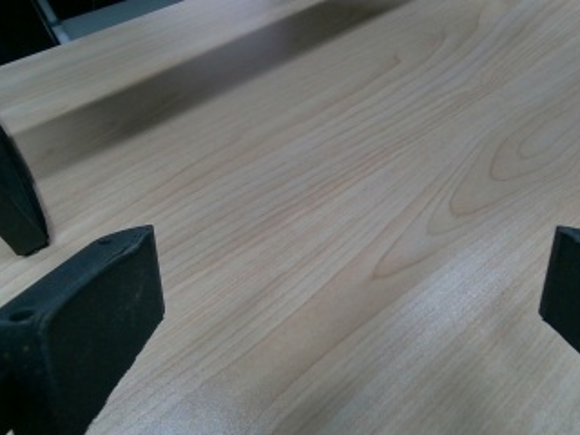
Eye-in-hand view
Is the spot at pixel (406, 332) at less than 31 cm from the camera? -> Yes
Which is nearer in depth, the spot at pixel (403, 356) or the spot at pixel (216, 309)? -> It's the spot at pixel (403, 356).
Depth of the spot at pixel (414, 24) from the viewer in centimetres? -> It's 29.1 cm away.
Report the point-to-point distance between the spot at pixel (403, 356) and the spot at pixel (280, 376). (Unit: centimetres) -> It comes to 4.1 cm.
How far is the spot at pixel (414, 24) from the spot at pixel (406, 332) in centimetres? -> Looks like 25.0 cm.
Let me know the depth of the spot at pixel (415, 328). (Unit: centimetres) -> The camera is 13.2 cm from the spot at pixel (415, 328).
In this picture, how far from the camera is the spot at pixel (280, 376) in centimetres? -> It's 12.9 cm away.
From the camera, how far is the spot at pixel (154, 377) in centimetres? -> 13.6 cm or so.
